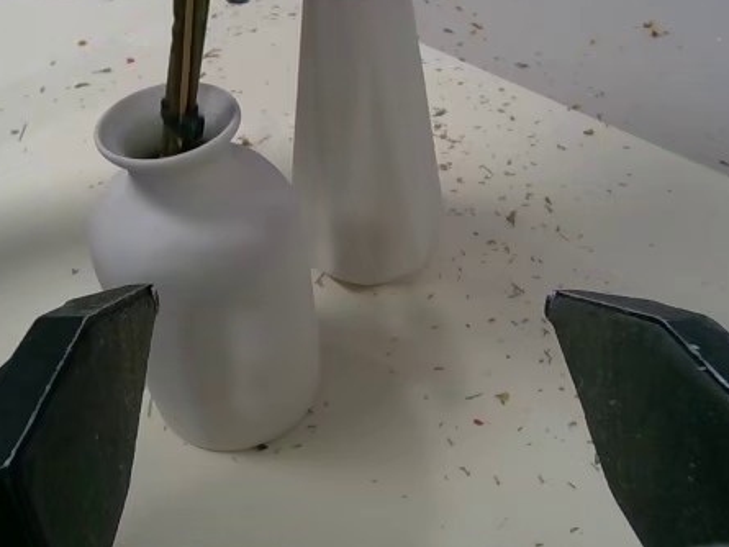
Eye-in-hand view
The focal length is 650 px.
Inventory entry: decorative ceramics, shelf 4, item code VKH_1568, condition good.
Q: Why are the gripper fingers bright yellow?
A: They aren't yellow; they are dark, nearly black.
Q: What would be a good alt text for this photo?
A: Two pale vases stand on a light surface scattered with dried plant bits, seen between dark gripper fingers.
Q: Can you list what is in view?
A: There are two white vases, some stems, small dried plant fragments, a pale surface and two dark gripper fingers.
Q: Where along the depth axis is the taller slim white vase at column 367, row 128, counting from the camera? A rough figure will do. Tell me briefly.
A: The depth is 269mm.
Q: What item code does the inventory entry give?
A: The item code in the entry is VKH_1568.
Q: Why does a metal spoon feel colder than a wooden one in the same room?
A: Metal conducts heat away from your hand faster than wood does, so it feels colder at the same temperature.
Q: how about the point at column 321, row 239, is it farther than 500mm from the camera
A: no
